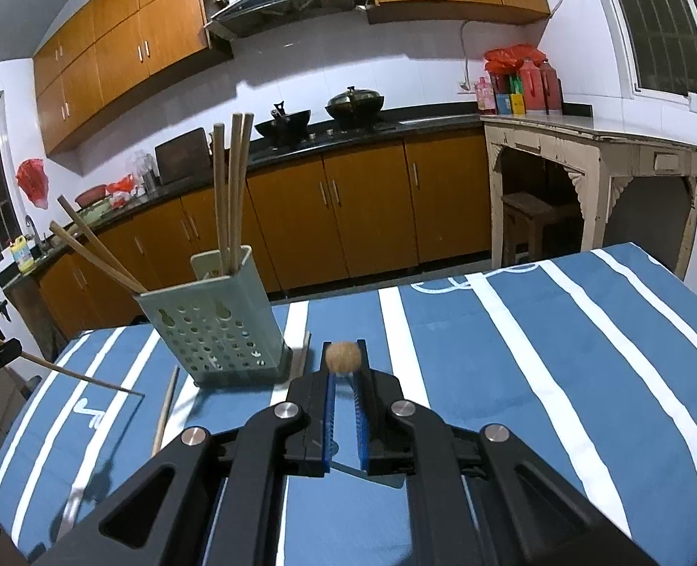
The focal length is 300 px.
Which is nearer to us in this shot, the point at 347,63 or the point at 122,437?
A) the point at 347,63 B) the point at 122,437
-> B
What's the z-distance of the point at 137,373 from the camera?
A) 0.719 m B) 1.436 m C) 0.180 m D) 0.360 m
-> D
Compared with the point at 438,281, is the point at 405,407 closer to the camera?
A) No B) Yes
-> B
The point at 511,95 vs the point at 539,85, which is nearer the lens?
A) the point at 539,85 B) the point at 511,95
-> A
